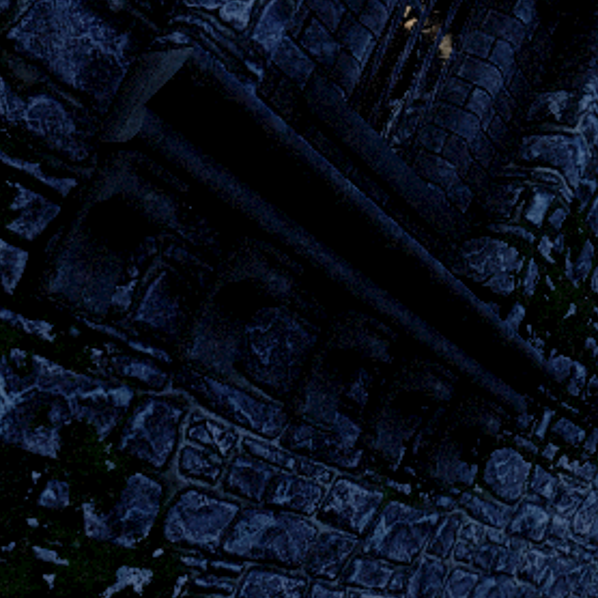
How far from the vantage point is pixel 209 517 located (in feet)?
15.1

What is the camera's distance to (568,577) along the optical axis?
27.2 feet

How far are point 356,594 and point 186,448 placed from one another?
2.44m

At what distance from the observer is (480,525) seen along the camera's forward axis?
22.2 ft

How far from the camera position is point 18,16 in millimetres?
3392

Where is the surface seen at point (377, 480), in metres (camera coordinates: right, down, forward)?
(0.66, 1.54, 5.62)

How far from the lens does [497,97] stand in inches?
244

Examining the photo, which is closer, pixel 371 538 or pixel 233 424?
pixel 233 424

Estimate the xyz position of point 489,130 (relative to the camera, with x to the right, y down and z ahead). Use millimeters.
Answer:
(1677, -1444, 6222)

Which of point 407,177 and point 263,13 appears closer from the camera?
point 263,13

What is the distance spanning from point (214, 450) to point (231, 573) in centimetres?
102

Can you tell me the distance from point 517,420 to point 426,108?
3.12 meters

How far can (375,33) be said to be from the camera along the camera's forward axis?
5172mm

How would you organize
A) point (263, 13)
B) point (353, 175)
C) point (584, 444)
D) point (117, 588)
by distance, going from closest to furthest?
point (263, 13)
point (117, 588)
point (353, 175)
point (584, 444)

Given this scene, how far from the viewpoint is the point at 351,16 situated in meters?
5.07

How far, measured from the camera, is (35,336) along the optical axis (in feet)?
12.0

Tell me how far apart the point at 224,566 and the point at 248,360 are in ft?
5.03

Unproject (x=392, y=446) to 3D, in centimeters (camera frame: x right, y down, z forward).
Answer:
(73, 117, 526)

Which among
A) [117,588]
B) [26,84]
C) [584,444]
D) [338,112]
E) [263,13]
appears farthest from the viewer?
[584,444]

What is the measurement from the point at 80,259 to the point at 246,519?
2301 mm

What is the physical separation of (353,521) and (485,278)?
93.0 inches

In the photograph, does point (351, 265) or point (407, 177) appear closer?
point (351, 265)

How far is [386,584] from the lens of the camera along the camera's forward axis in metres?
5.97
